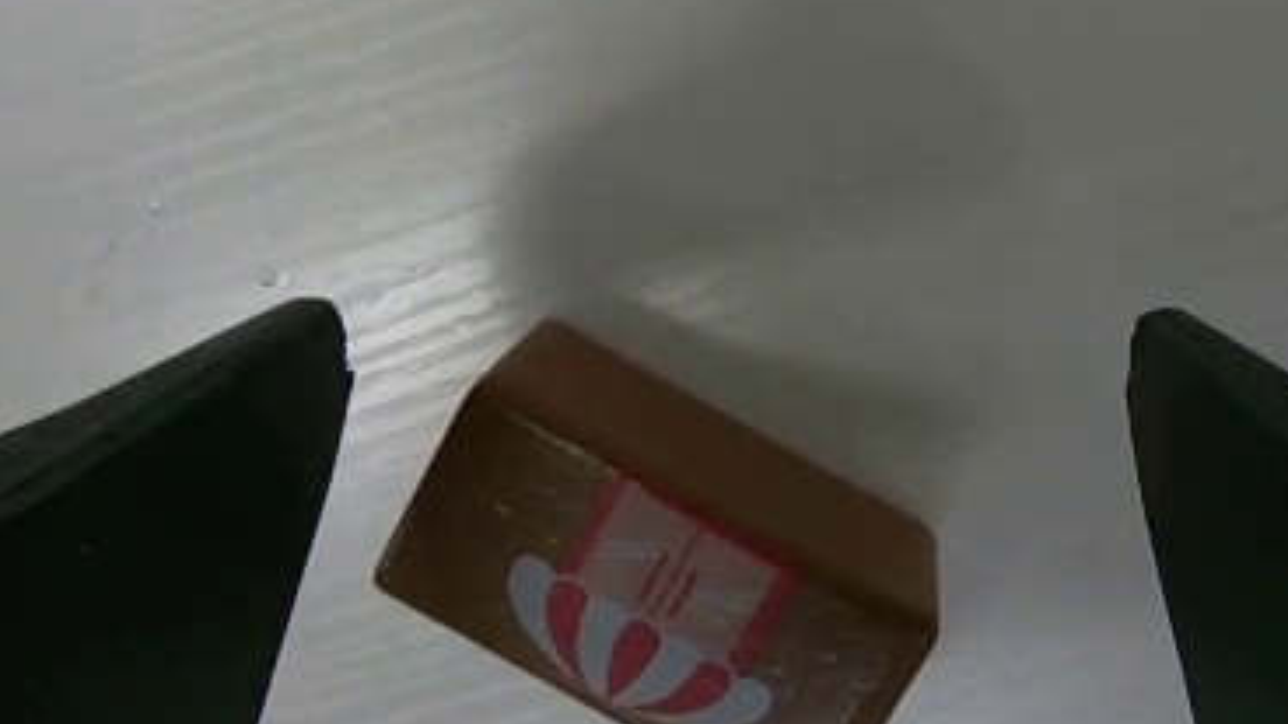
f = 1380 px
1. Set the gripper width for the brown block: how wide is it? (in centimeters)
About 3.8cm
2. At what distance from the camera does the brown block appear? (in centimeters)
About 15.5cm
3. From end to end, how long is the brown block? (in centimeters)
About 5.9cm
